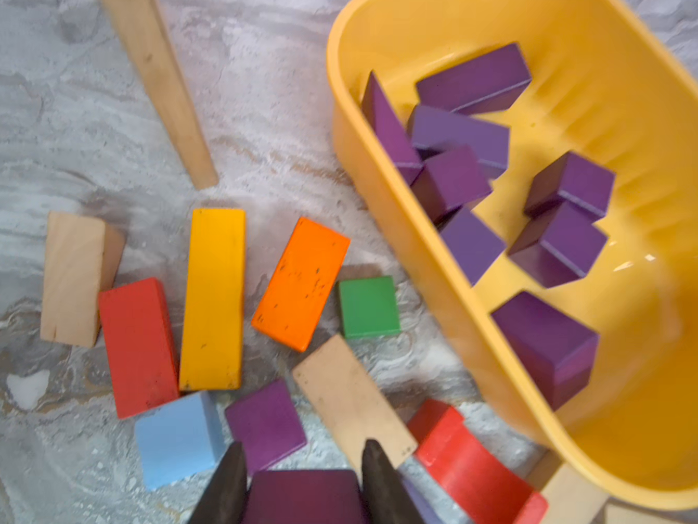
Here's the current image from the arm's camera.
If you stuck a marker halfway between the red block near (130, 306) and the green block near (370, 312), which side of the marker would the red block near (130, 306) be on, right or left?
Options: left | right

left

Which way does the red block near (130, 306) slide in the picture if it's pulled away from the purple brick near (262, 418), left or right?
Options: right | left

left

